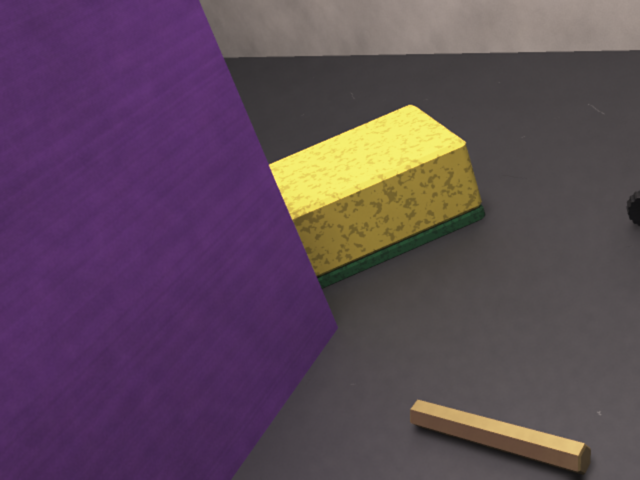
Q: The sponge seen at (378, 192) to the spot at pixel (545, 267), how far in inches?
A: 3.0 inches.
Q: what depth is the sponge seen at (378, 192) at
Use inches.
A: 12.1 inches.
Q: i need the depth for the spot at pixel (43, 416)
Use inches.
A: 7.2 inches.
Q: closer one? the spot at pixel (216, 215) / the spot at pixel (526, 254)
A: The spot at pixel (216, 215).
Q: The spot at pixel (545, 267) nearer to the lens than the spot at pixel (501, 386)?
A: No.
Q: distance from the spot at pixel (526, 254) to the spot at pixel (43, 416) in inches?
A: 7.6 inches.
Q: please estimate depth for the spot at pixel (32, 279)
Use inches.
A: 7.1 inches.
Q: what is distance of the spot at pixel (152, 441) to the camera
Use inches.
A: 8.3 inches.
